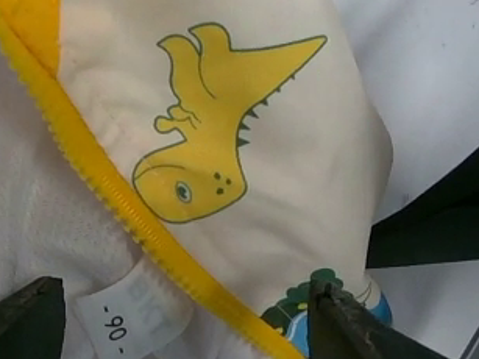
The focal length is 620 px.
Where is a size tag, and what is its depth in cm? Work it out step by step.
Pixel: (116, 320)
Edges: (91, 341), (175, 289)
Apparent size = √((175 − 91)² + (341 − 289)²) = 99 px
True size ≈ 2.6 cm
Distance = focal length × true size / apparent size = 620 × 2.6 / 99 = 16.3 cm
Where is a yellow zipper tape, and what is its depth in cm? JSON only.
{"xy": [85, 164], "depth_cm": 14.3}
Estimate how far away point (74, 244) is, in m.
0.15
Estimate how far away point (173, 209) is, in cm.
15.2
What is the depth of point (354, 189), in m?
0.16
